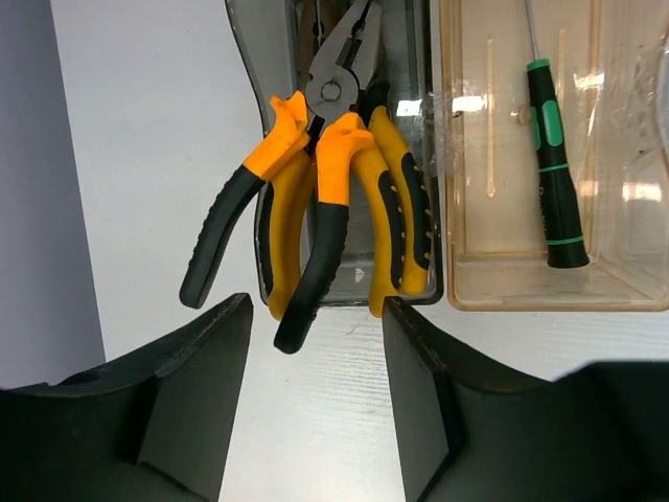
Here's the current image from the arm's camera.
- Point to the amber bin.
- column 523, row 288
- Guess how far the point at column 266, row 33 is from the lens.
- about 18.0cm
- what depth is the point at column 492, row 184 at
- about 21.1cm
